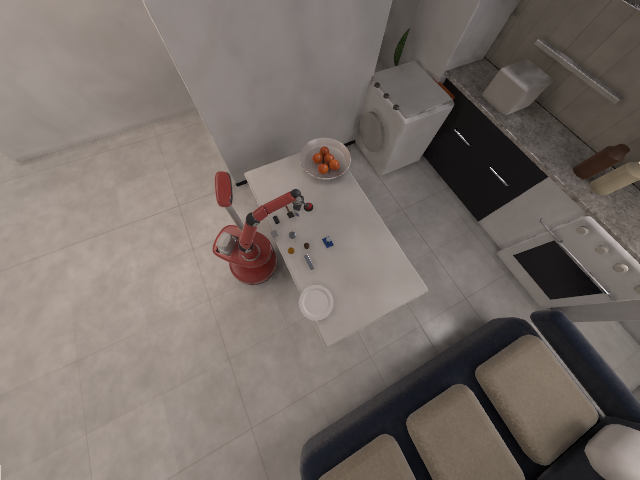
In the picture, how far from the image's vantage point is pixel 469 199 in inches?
107.03

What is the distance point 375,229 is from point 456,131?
1.60 metres

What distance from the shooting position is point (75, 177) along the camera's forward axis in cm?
273.1

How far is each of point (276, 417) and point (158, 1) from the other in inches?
117.54

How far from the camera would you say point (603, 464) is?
50.05 inches

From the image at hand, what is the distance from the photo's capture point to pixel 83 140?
9.519 feet

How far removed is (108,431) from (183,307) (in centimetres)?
106.2

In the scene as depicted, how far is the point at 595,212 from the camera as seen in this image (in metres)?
1.72

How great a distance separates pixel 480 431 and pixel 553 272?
5.295ft

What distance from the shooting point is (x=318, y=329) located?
1494 mm

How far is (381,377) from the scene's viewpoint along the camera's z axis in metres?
2.09

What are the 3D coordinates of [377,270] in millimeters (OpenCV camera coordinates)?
(425, 226, 1659)

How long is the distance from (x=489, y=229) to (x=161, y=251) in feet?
12.25

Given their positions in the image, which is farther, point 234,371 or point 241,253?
point 234,371

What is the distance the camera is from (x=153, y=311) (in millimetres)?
2211

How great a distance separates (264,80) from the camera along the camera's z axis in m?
1.86

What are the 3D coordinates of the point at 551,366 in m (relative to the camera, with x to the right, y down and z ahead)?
(1.707, 0.933, 1.653)

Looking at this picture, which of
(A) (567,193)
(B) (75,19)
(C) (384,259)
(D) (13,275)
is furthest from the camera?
(D) (13,275)

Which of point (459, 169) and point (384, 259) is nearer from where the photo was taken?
point (384, 259)

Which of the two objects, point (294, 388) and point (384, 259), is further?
point (294, 388)

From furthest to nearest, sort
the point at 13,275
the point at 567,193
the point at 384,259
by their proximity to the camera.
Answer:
the point at 13,275 > the point at 567,193 > the point at 384,259

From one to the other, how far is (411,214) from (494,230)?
0.93 meters

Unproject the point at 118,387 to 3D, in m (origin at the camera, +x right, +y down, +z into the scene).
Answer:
(-1.771, 1.296, 1.971)
